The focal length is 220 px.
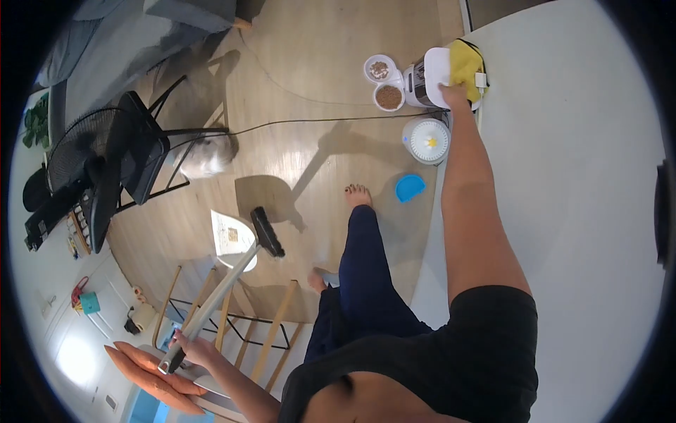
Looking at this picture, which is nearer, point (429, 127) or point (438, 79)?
point (438, 79)

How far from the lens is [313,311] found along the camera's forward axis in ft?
4.667

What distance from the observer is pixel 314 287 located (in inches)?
50.98

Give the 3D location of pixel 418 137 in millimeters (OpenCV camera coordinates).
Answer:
(303, -296, 764)

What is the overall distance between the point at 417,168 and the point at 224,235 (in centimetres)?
93.8

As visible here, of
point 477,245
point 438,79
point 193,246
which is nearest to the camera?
point 477,245

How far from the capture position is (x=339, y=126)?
35.09 inches

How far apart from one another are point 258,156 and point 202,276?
3.722 ft

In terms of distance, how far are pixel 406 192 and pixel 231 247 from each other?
860 millimetres

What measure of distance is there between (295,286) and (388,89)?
124.2 centimetres

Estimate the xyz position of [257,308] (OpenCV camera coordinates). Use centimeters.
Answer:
(-64.6, 73.8, 149.0)

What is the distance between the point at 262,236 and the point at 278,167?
33.2 centimetres

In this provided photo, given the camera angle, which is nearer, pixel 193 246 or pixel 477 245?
pixel 477 245

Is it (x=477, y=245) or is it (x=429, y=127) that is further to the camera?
(x=429, y=127)

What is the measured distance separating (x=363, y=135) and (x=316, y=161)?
0.809 ft

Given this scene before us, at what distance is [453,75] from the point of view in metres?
0.427

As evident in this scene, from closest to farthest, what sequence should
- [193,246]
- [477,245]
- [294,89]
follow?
[477,245], [294,89], [193,246]

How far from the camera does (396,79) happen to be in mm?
705

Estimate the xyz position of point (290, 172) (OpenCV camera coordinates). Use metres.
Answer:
(-0.235, -0.199, 0.994)

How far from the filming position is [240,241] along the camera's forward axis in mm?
919

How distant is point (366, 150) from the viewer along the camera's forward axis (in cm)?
92.4

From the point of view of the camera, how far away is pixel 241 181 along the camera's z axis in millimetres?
1029

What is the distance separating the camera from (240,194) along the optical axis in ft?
3.499
